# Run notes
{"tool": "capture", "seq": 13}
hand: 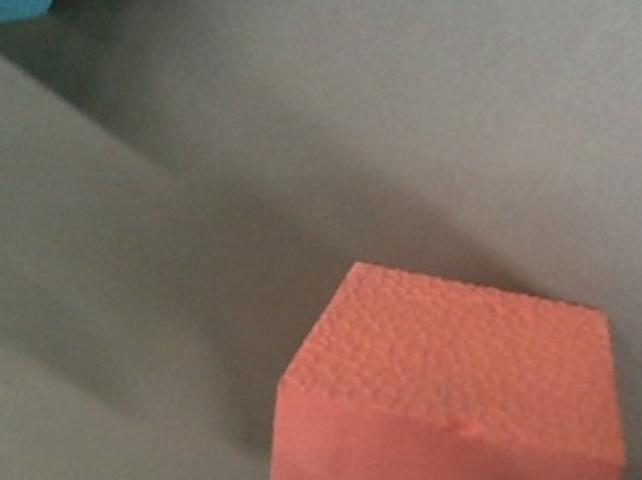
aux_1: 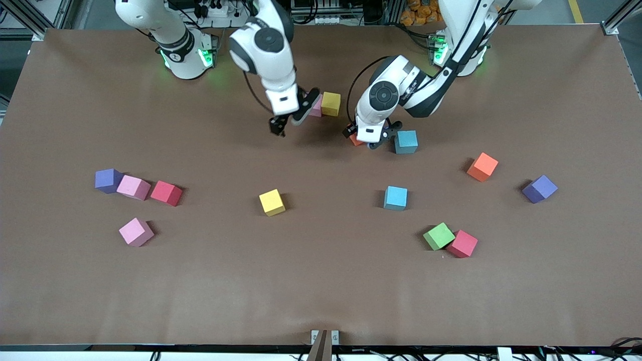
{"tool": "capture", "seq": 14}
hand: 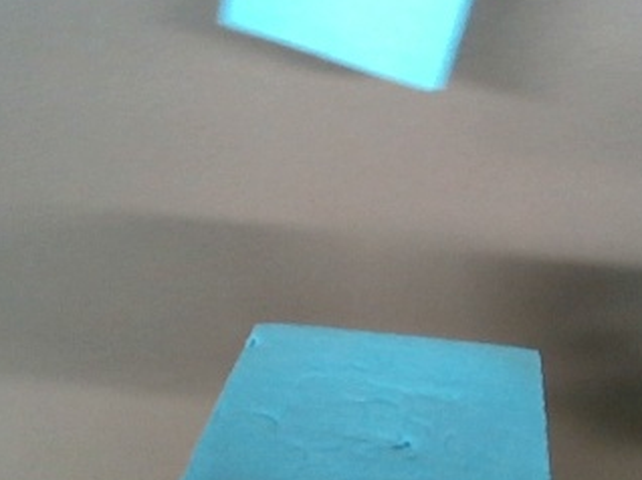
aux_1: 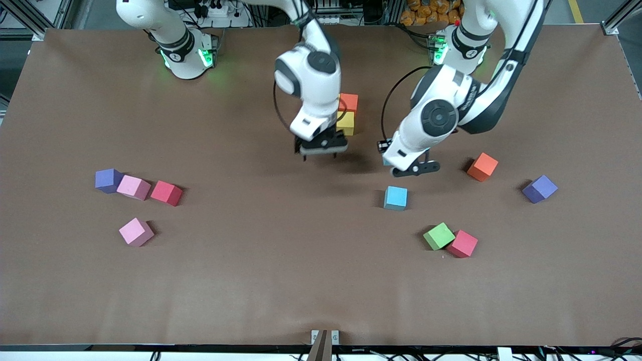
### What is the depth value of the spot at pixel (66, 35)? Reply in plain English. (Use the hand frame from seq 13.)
The camera is 7.3 in from the spot at pixel (66, 35).

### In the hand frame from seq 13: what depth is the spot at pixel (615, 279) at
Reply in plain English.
Approximately 6.6 in.

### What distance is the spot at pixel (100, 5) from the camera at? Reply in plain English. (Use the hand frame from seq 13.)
It's roughly 7.1 in from the lens.

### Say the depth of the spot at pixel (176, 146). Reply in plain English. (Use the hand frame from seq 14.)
The camera is 11.4 in from the spot at pixel (176, 146).

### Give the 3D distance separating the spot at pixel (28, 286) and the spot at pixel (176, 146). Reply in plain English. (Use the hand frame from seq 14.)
They're about 3.3 in apart.

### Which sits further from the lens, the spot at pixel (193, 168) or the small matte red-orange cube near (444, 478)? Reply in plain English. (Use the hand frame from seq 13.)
The spot at pixel (193, 168) is the farther one.

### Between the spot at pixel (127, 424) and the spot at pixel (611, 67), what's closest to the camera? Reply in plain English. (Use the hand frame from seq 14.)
Pretty sure it's the spot at pixel (611, 67).

